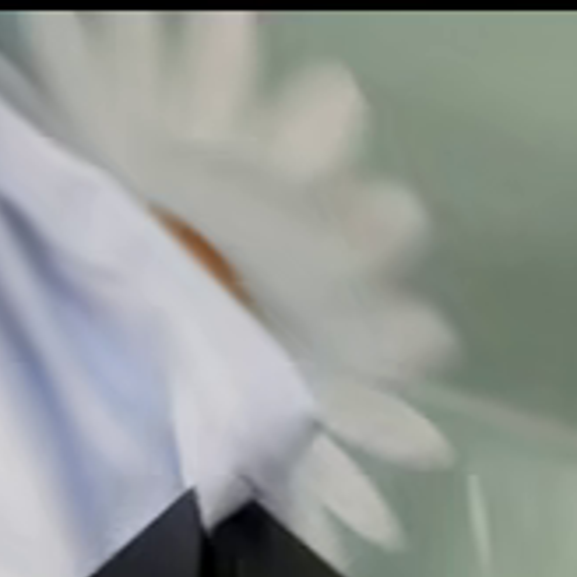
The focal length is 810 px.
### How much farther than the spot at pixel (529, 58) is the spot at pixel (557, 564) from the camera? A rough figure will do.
28 millimetres.

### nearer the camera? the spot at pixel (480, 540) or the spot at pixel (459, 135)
The spot at pixel (459, 135).

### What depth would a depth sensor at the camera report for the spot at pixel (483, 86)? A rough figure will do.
140 millimetres.

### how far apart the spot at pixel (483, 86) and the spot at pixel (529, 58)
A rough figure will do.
8 millimetres.

